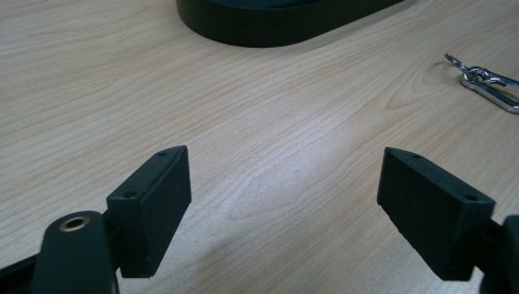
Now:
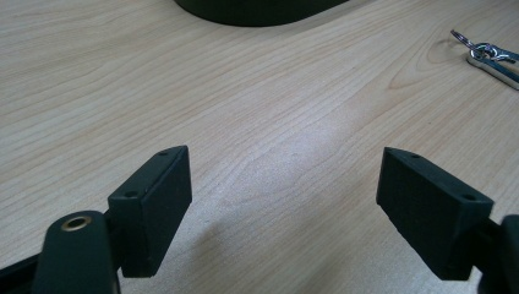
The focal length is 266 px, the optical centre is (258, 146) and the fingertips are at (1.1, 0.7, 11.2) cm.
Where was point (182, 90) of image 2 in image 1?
[191, 107]
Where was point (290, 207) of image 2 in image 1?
[293, 222]
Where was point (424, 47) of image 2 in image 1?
[419, 69]
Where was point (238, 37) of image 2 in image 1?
[243, 57]
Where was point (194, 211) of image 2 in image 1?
[201, 224]
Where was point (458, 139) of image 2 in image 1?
[452, 158]
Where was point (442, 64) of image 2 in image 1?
[437, 85]
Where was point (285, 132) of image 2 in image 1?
[288, 150]
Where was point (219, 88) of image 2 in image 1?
[225, 106]
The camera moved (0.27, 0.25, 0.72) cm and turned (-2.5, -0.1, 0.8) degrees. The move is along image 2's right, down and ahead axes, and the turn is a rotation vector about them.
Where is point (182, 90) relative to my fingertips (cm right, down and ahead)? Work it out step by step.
In image 1: (191, 107)
Lens distortion: small
Corrected for the turn = (191, 107) rotated by (2.5, 0.1, -0.8) degrees = (190, 96)
Parallax in x = 190 - 182 = 8 px, too small to triangulate
Depth ≈ 16.3 cm
Right of the camera = (x - centre x) * depth / focal length = (182 - 258) * 16.3 / 266 = -4.7 cm
Down from the camera = (y - centre y) * depth / focal length = (90 - 146) * 16.3 / 266 = -3.4 cm
Offset = (right, down, depth) - fingertips = (-4.7, -3.4, 16.3) - (1.1, 0.7, 11.2) = (-5.8, -4.1, 5.1) cm
Between the fingers? no
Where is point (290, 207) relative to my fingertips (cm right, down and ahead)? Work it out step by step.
In image 1: (293, 222)
Lens distortion: small
Corrected for the turn = (293, 222) rotated by (2.5, 0.1, -0.8) degrees = (294, 209)
Parallax in x = 294 - 290 = 4 px, too small to triangulate
Depth ≈ 12.1 cm
Right of the camera = (x - centre x) * depth / focal length = (290 - 258) * 12.1 / 266 = 1.5 cm
Down from the camera = (y - centre y) * depth / focal length = (207 - 146) * 12.1 / 266 = 2.8 cm
Offset = (right, down, depth) - fingertips = (1.5, 2.8, 12.1) - (1.1, 0.7, 11.2) = (0.4, 2.1, 0.9) cm
Between the fingers? no
